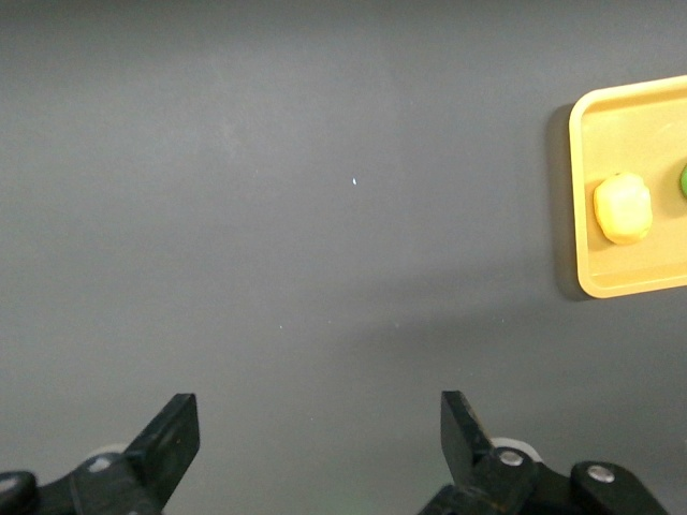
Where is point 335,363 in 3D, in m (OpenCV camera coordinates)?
(-0.016, 0.142, 0.584)

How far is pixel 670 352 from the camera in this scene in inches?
23.32

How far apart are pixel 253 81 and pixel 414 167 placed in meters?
0.230

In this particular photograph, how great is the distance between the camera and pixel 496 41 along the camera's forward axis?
51.4 centimetres

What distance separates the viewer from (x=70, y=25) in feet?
1.642

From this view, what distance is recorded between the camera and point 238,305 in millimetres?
566

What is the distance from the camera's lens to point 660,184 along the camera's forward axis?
54.8 cm

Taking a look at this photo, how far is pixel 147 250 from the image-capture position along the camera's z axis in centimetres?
55.1

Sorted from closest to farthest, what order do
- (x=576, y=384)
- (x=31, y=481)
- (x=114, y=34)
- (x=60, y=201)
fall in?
1. (x=31, y=481)
2. (x=114, y=34)
3. (x=60, y=201)
4. (x=576, y=384)

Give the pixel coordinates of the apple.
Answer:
(683,178)

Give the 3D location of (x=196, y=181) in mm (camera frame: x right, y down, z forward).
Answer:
(-194, -104, 536)

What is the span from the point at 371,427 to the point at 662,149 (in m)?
0.545

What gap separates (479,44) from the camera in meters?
0.514

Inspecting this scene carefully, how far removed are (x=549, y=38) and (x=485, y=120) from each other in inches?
4.91

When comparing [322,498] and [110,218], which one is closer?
[110,218]

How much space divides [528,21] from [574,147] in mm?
166

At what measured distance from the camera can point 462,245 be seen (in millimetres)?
558

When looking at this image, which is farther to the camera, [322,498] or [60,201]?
[322,498]
